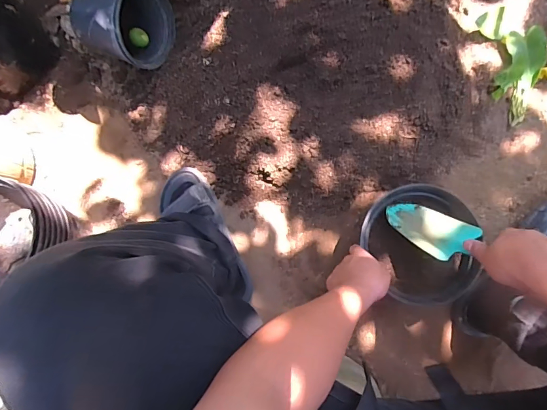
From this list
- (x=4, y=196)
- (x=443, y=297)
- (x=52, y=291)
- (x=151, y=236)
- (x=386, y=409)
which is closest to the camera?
(x=52, y=291)

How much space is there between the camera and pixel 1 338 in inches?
10.48

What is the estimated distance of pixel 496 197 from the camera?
25.87 inches

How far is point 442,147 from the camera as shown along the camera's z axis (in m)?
0.658

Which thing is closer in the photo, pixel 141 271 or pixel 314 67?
pixel 141 271

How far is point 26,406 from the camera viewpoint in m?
0.272

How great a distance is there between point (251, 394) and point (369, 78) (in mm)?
558

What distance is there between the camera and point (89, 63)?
0.756m

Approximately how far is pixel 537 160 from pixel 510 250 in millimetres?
394

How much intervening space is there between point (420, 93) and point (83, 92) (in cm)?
62.7

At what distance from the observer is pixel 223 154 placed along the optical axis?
686mm

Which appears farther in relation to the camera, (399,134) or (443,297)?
(399,134)

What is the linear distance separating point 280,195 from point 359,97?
0.227 m

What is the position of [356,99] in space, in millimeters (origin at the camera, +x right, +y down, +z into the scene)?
(148, -190, 663)

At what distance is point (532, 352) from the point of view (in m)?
0.491

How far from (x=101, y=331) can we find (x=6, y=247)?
0.475 meters

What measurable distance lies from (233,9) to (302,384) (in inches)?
23.37

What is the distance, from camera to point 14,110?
75.7cm

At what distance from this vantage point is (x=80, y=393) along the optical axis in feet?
0.931

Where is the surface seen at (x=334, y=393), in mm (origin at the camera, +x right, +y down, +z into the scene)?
(61, 185, 373)

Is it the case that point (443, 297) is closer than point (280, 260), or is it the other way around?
point (443, 297)

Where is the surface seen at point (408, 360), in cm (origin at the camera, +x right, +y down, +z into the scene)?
(23.5, 26.9, 64.8)

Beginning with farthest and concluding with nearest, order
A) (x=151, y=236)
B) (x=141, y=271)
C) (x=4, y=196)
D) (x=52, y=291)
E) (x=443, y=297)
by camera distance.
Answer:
(x=4, y=196) → (x=443, y=297) → (x=151, y=236) → (x=141, y=271) → (x=52, y=291)
